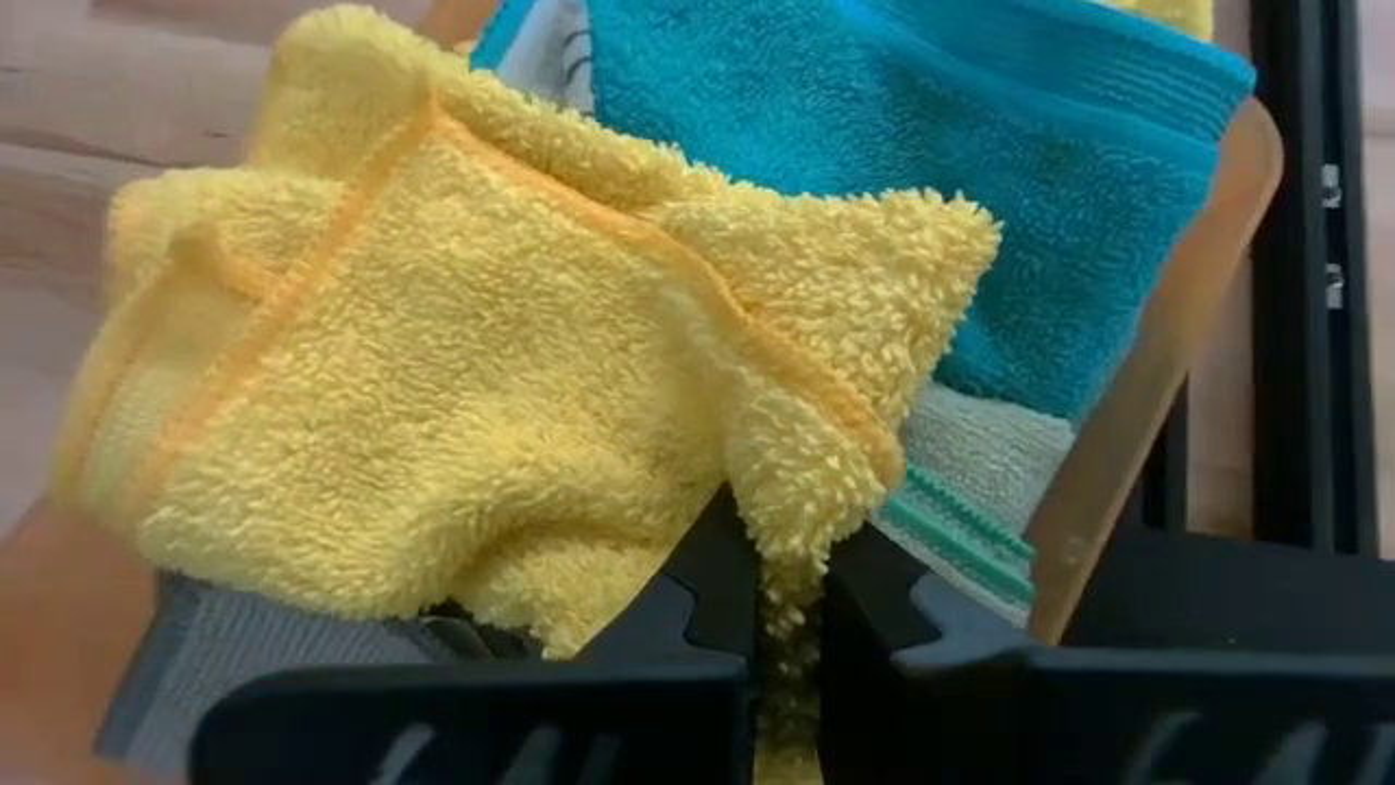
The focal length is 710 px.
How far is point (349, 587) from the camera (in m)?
0.102
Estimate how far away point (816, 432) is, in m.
0.085
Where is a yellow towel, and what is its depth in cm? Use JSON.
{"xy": [476, 330], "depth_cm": 10.8}
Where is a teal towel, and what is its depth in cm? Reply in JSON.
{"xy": [1038, 105], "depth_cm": 14.0}
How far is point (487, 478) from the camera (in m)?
0.103
